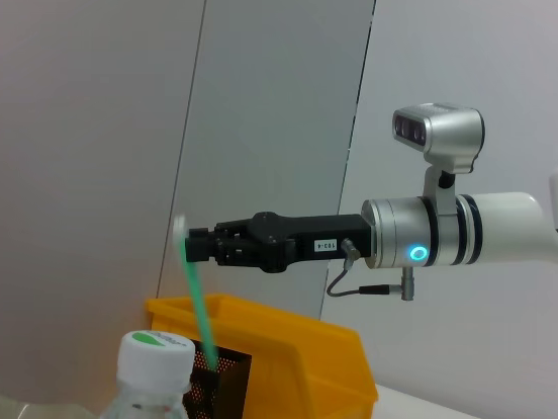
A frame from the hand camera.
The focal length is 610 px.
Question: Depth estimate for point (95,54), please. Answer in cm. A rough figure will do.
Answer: 52cm

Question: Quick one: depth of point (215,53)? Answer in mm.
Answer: 653mm

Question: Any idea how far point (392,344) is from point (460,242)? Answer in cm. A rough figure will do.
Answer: 48cm

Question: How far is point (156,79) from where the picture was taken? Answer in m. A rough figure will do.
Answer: 0.59m

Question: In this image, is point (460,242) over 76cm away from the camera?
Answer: No

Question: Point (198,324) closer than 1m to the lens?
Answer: Yes

